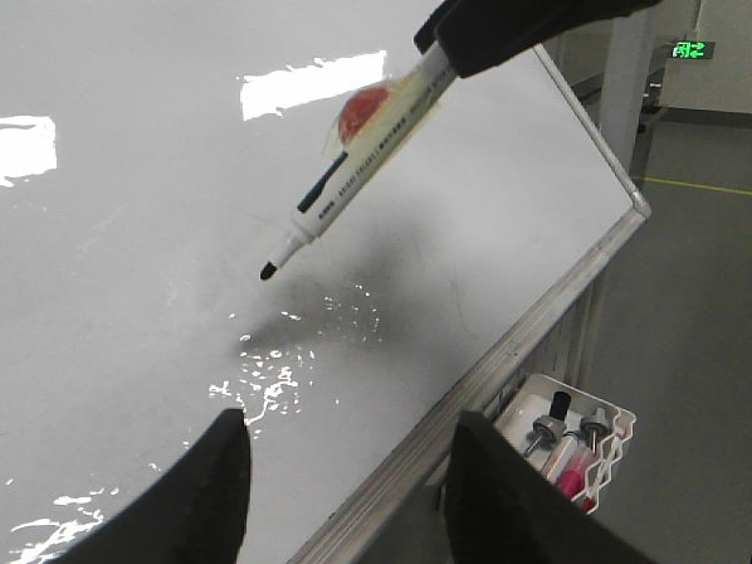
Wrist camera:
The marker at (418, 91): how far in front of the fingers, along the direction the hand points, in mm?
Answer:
144 millimeters
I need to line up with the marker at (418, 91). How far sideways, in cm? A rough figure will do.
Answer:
right: 3 centimeters
